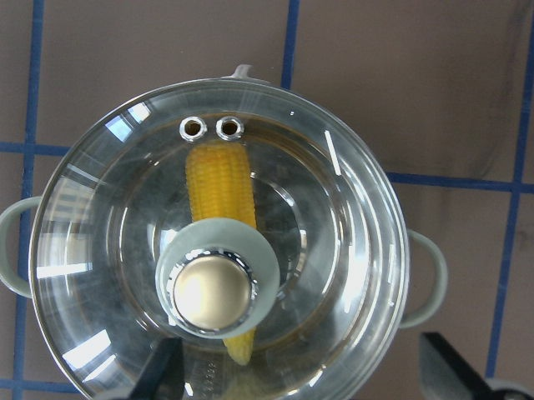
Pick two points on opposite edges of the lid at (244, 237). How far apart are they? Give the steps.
Actual size ≈ 23.6 cm
Endpoints: (33, 236), (406, 239)
Size in pixels = sqrt((406 - 33)^2 + (239 - 236)^2) = 373 px
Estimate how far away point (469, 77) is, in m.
0.382
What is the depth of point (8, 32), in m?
0.364
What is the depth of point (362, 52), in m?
0.377
